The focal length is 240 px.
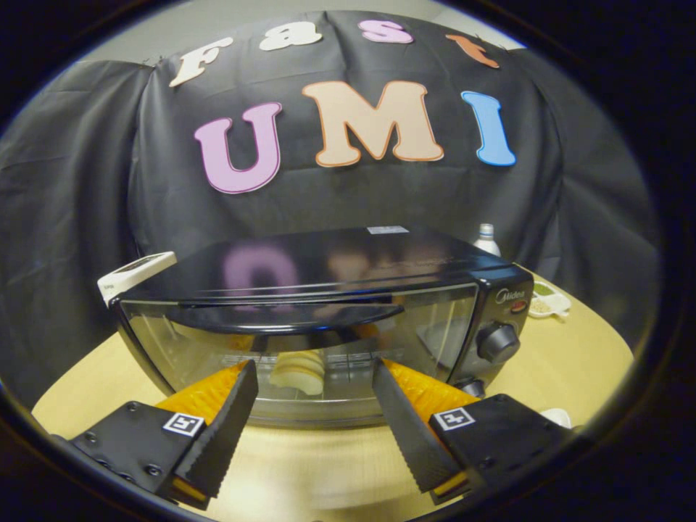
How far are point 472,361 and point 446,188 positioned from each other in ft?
1.889

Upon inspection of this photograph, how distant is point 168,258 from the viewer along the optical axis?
18.66 inches

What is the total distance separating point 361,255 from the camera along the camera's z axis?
7.81 inches

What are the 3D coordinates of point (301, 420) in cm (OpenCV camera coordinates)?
(-4.2, 19.2, 19.0)

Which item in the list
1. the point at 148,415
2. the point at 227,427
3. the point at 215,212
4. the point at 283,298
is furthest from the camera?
the point at 215,212

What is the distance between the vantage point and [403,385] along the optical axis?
0.105 metres

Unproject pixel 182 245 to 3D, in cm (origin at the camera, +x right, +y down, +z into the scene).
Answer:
(-57.6, -7.1, 68.6)

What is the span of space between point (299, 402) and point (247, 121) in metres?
0.758

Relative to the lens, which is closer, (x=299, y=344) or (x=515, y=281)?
(x=299, y=344)

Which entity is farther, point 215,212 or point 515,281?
point 215,212

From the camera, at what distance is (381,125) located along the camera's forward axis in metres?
0.533

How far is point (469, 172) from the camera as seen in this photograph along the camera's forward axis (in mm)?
579

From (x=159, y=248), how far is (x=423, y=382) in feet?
3.128

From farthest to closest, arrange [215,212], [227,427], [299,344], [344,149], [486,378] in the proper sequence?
[215,212]
[344,149]
[486,378]
[299,344]
[227,427]

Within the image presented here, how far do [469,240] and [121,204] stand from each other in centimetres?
120.8

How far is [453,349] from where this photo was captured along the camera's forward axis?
0.514ft

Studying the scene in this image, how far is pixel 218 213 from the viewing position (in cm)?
65.0

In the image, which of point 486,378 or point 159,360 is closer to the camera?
point 159,360

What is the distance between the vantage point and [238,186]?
615mm

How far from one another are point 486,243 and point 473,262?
0.843 feet

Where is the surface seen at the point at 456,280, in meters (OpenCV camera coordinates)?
(0.067, 0.013, 0.136)

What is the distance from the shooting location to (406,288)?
5.19 inches

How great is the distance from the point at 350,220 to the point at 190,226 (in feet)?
1.742
